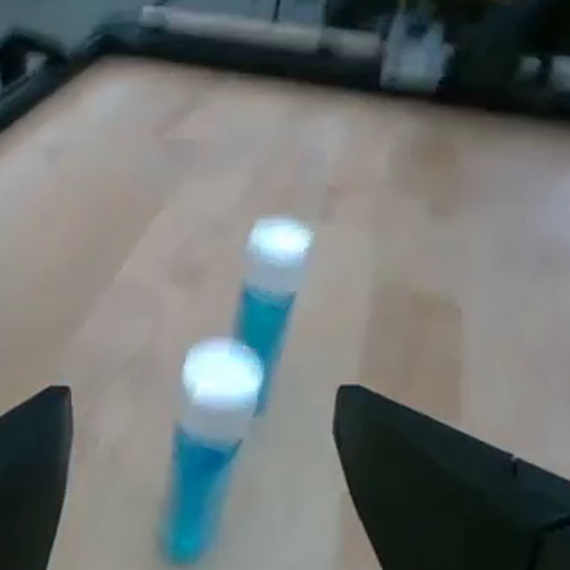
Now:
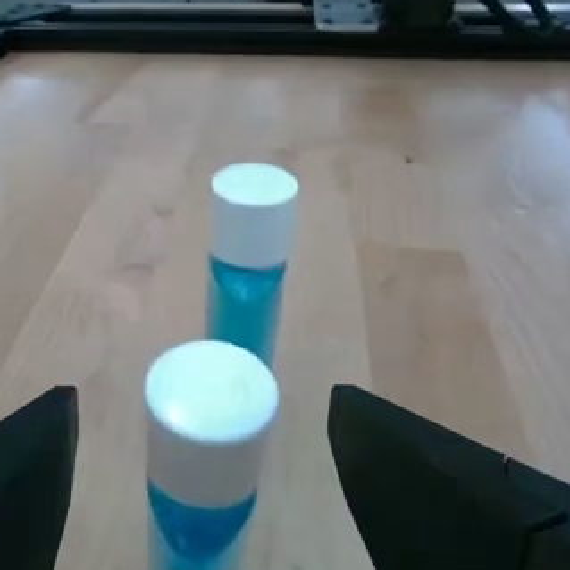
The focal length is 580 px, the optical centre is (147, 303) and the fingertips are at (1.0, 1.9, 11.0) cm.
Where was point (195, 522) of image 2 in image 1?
[202, 450]
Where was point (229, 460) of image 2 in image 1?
[224, 420]
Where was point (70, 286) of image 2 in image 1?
[133, 281]
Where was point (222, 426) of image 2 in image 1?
[223, 399]
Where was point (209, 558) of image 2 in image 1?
[208, 473]
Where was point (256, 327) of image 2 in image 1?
[267, 338]
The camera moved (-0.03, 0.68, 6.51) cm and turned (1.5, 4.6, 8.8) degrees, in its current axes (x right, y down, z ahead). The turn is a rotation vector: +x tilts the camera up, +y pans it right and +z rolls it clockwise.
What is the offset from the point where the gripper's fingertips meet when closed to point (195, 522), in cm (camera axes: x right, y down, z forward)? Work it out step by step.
Match in image 1: (202, 450)
Lens distortion: small
With the camera's turn undone = (202, 450) rotated by (-1.5, -4.6, -8.8) degrees = (179, 459)
Shift in y = 459 - 522 = -63 px
Pixels from centre = 459 - 303 = 156 px
Depth = (focal length * move down - pixels from centre * move ahead) / shift = (580 * 0.68 - 156 * 6.51) / (-63) = (394.4 - 1015.56) / (-63) = -621.16 / (-63) = 9.9 cm
Right of the camera = (x - centre x) * depth / focal length = (195 - 147) * 9.9 / 580 = 0.8 cm
Down from the camera = (y - centre y) * depth / focal length = (522 - 303) * 9.9 / 580 = 3.7 cm
Offset = (right, down, depth) - fingertips = (0.8, 3.7, 9.9) - (1.0, 1.9, 11.0) = (-0.2, 1.8, -1.1) cm
Between the fingers? maybe
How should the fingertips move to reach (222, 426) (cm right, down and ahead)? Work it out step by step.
Match in image 1: (223, 399)
Lens distortion: small
With the camera's turn undone = (223, 399) rotated by (-1.5, -4.6, -8.8) degrees = (191, 405)
Shift in x = 191 - 222 = -31 px
Pixels from centre = 191 - 147 = 44 px
Depth = (focal length * move right - pixels from centre * move ahead) / shift = (580 * (-0.03) - 44 * 6.51) / (-31) = (-17.4 - 286.44) / (-31) = -303.84 / (-31) = 9.8 cm
Right of the camera = (x - centre x) * depth / focal length = (222 - 147) * 9.8 / 580 = 1.3 cm
Down from the camera = (y - centre y) * depth / focal length = (426 - 303) * 9.8 / 580 = 2.1 cm
Offset = (right, down, depth) - fingertips = (1.3, 2.1, 9.8) - (1.0, 1.9, 11.0) = (0.3, 0.2, -1.2) cm
Between the fingers? yes
